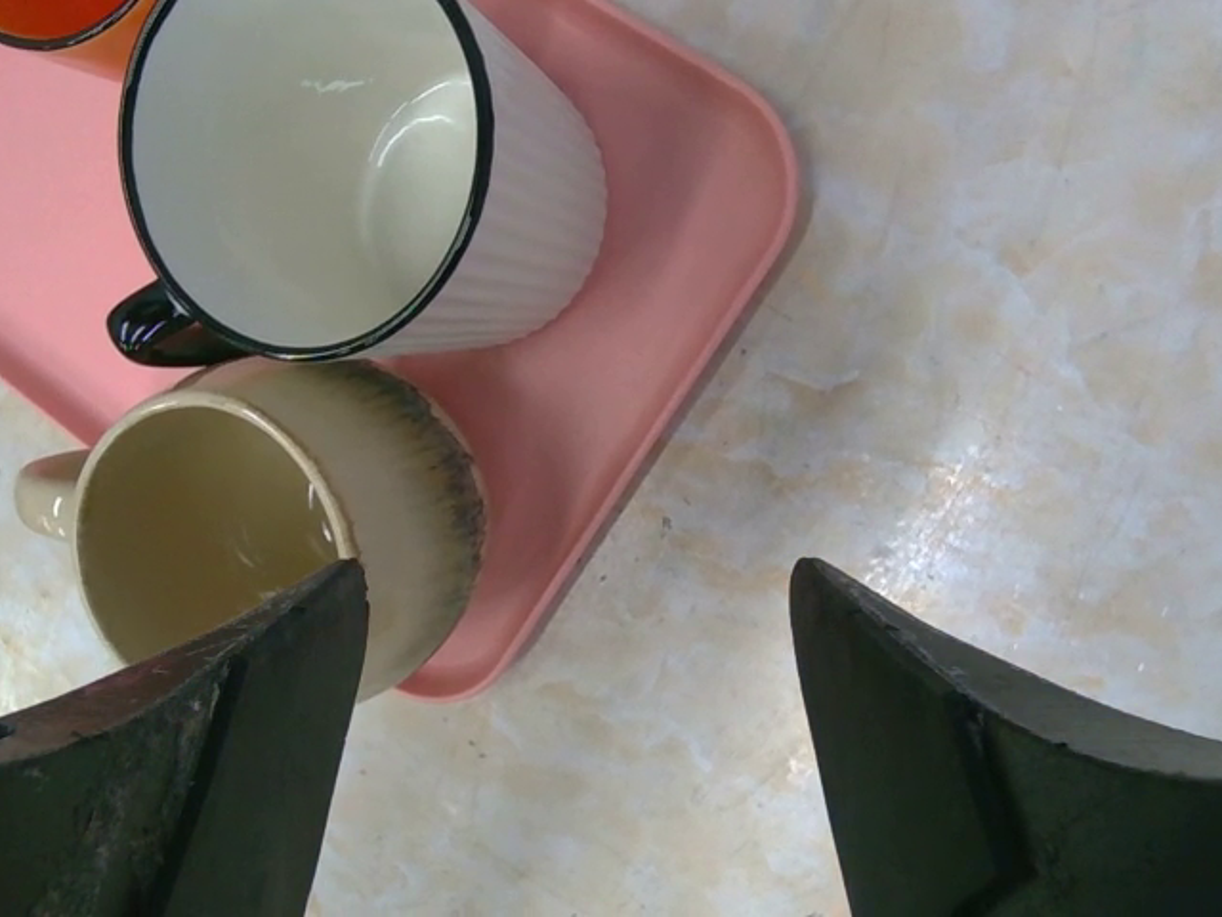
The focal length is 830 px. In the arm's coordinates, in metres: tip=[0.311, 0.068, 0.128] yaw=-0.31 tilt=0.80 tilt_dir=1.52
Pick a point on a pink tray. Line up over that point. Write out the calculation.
Pink tray: at (6, 249)
Going straight down, the gripper lands at: (681, 494)
Gap right in the picture ~ -0.262 m
Gap up in the picture ~ 0.085 m
Picture right, in the arm's axes = (cos(yaw), sin(yaw)) = (cos(-0.31), sin(-0.31)) = (0.952, -0.305)
Picture up, in the arm's axes = (-sin(yaw), cos(yaw)) = (0.305, 0.952)
Move = gap right * picture right + gap up * picture up = -0.262 * (0.952, -0.305) + 0.085 * (0.305, 0.952) = (-0.223, 0.161) m
Target = tip + move = (0.311, 0.068) + (-0.223, 0.161) = (0.088, 0.229) m
Length of the move = sqrt((-0.223)**2 + 0.161**2) = 0.275 m
Already lined up (within 0.02 m)? 0.275 >= 0.02, so no
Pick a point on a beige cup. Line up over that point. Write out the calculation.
Beige cup: at (203, 545)
Going straight down, the gripper lands at: (681, 494)
Gap right in the picture ~ -0.129 m
Gap up in the picture ~ -0.012 m
Picture right, in the arm's axes = (cos(yaw), sin(yaw)) = (cos(-0.31), sin(-0.31)) = (0.952, -0.305)
Picture up, in the arm's axes = (-sin(yaw), cos(yaw)) = (0.305, 0.952)
Move = gap right * picture right + gap up * picture up = -0.129 * (0.952, -0.305) + (-0.012) * (0.305, 0.952) = (-0.126, 0.028) m
Target = tip + move = (0.311, 0.068) + (-0.126, 0.028) = (0.185, 0.096) m
Length of the move = sqrt((-0.126)**2 + 0.028**2) = 0.129 m
Already lined up (within 0.02 m)? 0.129 >= 0.02, so no
